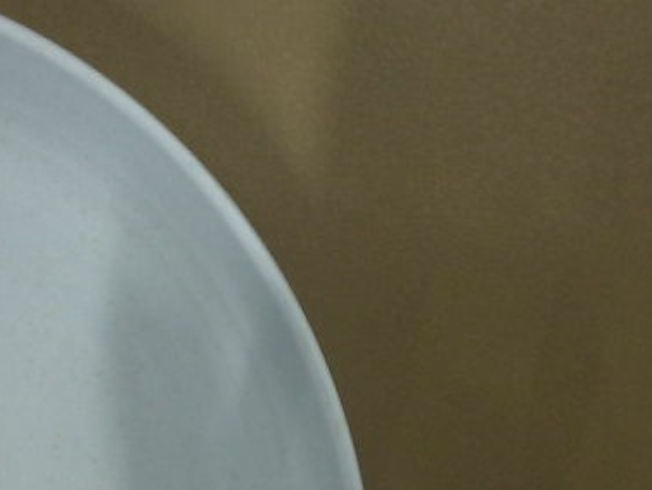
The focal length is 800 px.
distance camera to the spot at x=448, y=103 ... 16 centimeters
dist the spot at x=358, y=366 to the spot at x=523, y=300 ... 4 centimeters
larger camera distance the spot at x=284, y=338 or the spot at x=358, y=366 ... the spot at x=358, y=366
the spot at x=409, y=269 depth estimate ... 16 centimeters
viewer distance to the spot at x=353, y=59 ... 16 centimeters
